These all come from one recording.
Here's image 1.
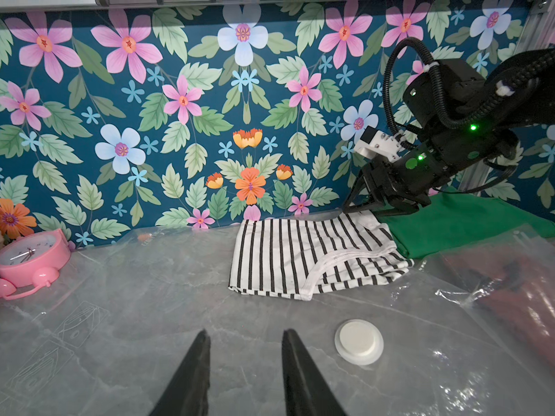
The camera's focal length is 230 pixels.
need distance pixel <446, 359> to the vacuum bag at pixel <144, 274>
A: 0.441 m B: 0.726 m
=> A
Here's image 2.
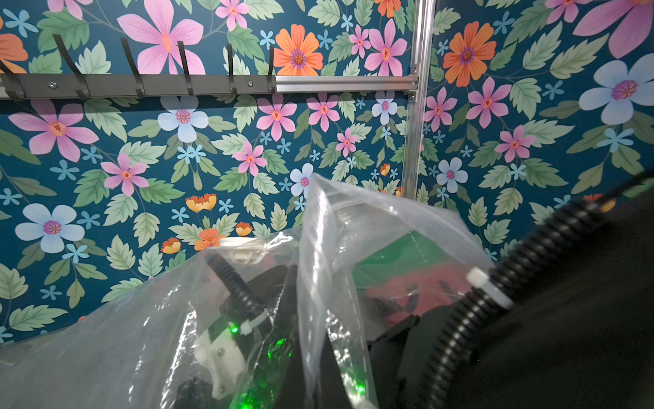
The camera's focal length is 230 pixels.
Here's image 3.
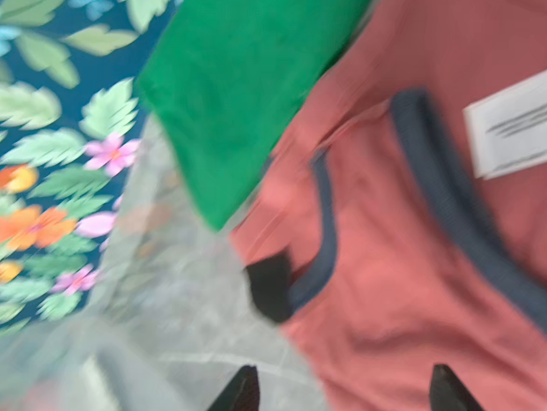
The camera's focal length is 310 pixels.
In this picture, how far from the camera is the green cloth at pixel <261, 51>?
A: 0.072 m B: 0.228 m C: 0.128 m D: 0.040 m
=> B
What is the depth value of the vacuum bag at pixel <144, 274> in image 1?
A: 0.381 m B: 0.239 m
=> A
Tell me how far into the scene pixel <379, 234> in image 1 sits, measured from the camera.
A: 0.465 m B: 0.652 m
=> A
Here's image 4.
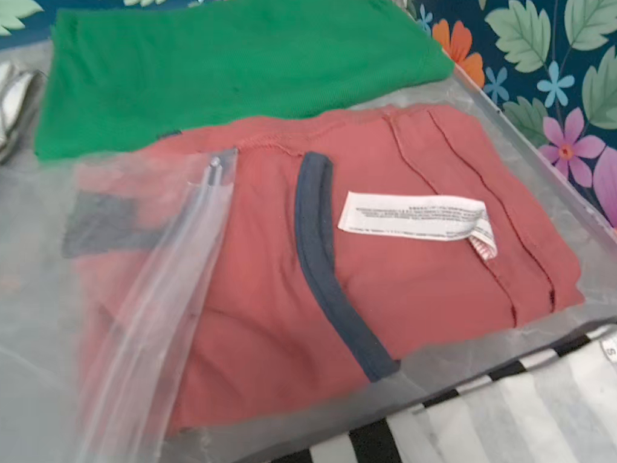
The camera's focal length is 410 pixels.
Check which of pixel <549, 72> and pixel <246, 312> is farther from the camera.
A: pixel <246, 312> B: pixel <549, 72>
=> B
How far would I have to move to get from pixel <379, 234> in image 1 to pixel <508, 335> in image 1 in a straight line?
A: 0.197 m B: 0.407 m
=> A
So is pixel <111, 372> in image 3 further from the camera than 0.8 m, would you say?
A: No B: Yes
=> A
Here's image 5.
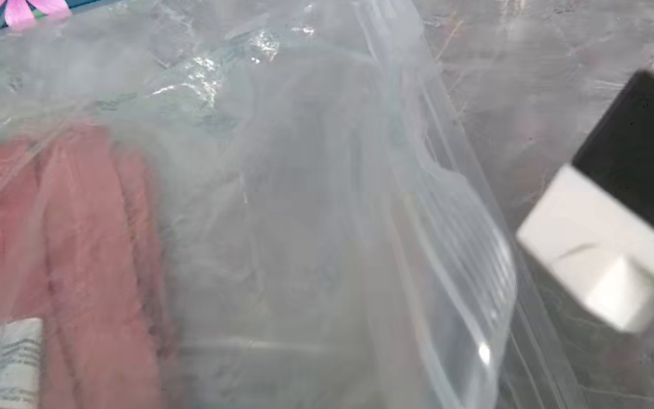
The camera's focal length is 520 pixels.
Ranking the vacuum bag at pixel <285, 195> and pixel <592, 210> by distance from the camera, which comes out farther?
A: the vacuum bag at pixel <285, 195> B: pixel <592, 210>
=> A
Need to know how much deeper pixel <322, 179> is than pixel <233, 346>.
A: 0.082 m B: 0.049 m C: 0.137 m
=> B
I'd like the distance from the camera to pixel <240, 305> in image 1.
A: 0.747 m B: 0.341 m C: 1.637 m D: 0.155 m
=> B
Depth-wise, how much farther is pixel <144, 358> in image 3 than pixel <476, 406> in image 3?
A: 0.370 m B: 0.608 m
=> A
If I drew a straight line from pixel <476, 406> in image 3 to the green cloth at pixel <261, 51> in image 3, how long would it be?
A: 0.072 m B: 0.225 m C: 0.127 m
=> B
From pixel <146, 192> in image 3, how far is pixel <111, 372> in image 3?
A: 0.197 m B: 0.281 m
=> B
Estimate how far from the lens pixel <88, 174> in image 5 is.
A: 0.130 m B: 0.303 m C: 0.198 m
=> B
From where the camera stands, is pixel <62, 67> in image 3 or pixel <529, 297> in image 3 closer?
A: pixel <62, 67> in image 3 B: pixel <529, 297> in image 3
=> B
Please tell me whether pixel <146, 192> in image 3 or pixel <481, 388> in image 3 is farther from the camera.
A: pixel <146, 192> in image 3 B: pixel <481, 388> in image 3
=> A
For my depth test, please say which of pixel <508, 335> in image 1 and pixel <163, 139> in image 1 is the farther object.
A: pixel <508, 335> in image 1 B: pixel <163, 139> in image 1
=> B
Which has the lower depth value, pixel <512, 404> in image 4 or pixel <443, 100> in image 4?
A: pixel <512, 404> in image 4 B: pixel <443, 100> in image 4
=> A
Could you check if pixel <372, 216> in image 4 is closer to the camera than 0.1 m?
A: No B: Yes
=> A
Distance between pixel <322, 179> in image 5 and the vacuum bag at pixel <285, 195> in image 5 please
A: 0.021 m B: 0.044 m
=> A
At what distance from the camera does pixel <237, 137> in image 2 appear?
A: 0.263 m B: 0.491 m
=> B
